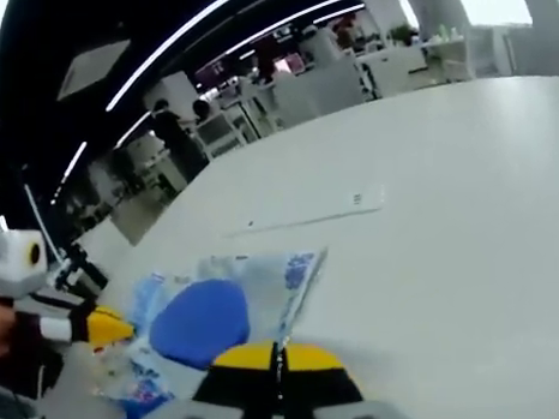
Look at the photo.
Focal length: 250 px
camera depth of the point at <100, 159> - 476.3 centimetres
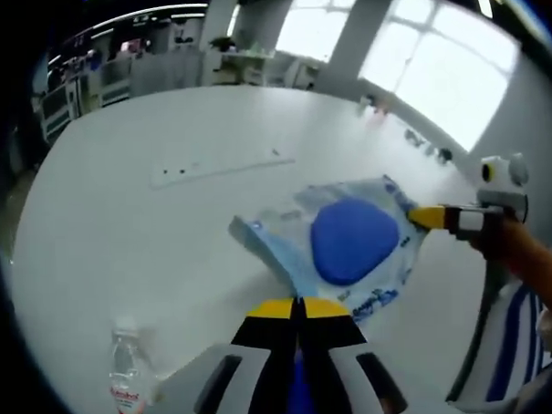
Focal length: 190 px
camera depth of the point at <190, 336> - 15.7 centimetres
